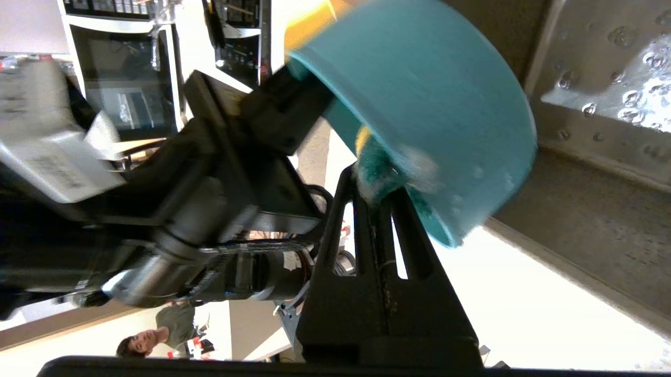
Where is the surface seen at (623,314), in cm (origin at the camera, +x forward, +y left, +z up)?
(19.2, -16.7, -7.3)

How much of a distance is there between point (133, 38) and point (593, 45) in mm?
1084

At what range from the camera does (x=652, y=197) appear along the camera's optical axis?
31.6 cm

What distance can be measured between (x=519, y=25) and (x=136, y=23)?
0.997 metres

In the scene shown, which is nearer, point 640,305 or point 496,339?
point 640,305

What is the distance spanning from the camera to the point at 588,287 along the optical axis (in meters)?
0.207

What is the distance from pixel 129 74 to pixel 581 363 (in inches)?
47.51

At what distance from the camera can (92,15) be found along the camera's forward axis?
2.934ft

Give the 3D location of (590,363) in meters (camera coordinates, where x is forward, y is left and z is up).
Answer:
(0.216, -0.166, -0.114)

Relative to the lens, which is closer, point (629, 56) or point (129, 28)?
point (629, 56)

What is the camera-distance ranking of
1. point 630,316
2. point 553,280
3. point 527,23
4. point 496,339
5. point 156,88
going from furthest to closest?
point 156,88 > point 527,23 > point 496,339 > point 553,280 > point 630,316

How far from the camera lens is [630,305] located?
7.66 inches

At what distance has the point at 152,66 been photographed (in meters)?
1.027

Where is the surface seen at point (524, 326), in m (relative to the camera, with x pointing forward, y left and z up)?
(0.247, -0.140, -0.103)

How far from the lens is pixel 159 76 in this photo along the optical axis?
105.0cm

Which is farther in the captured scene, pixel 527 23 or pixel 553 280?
pixel 527 23

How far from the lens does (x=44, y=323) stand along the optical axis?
3076 millimetres

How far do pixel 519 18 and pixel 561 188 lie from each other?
0.200 metres

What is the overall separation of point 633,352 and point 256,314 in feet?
5.257

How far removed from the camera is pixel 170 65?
1046 mm

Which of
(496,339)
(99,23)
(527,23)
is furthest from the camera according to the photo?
(99,23)

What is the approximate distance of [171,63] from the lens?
1.041 metres

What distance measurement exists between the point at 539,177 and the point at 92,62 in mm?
1143
